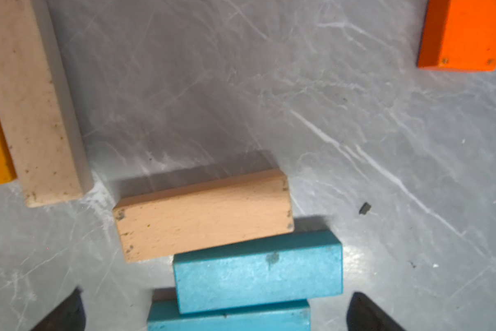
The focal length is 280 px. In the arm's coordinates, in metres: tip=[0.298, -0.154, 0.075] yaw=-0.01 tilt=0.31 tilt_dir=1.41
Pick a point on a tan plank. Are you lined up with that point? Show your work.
Tan plank: at (231, 210)
Going straight down, the gripper lands at: (213, 240)
Offset right in the picture ≈ 0.009 m
Offset up in the picture ≈ 0.015 m
Picture right, in the arm's axes = (cos(yaw), sin(yaw)) = (cos(-0.01), sin(-0.01)) = (1.000, -0.010)
Picture up, in the arm's axes = (-sin(yaw), cos(yaw)) = (0.010, 1.000)
Move = offset right · picture right + offset up · picture up = 0.009 · (1.000, -0.010) + 0.015 · (0.010, 1.000) = (0.009, 0.015) m
Goal = tip + move = (0.298, -0.154) + (0.009, 0.015) = (0.307, -0.139) m
Distance to move = √(0.009² + 0.015²) = 0.017 m
Lined up (within 0.02 m)? 0.017 < 0.02, so yes
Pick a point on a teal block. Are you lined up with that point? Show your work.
Teal block: at (288, 267)
Going straight down, the gripper lands at: (213, 240)
Offset right in the picture ≈ 0.039 m
Offset up in the picture ≈ -0.015 m
Picture right, in the arm's axes = (cos(yaw), sin(yaw)) = (cos(-0.01), sin(-0.01)) = (1.000, -0.010)
Picture up, in the arm's axes = (-sin(yaw), cos(yaw)) = (0.010, 1.000)
Move = offset right · picture right + offset up · picture up = 0.039 · (1.000, -0.010) + (-0.015) · (0.010, 1.000) = (0.039, -0.015) m
Goal = tip + move = (0.298, -0.154) + (0.039, -0.015) = (0.337, -0.169) m
Distance to move = √(0.039² + (-0.015)²) = 0.042 m
Lined up (within 0.02 m)? 0.042 ≥ 0.02, so no
